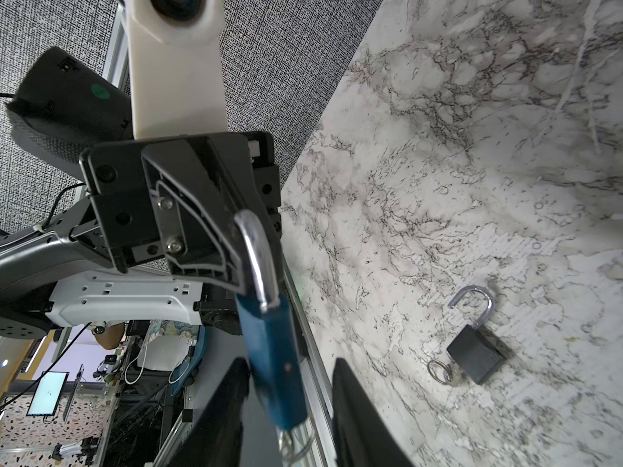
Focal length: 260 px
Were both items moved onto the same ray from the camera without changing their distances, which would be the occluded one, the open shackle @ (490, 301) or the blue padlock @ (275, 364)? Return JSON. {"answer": "the open shackle"}
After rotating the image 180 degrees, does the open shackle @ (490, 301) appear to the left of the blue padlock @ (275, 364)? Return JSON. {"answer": "yes"}
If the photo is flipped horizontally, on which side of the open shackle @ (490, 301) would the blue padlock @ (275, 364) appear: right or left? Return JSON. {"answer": "right"}
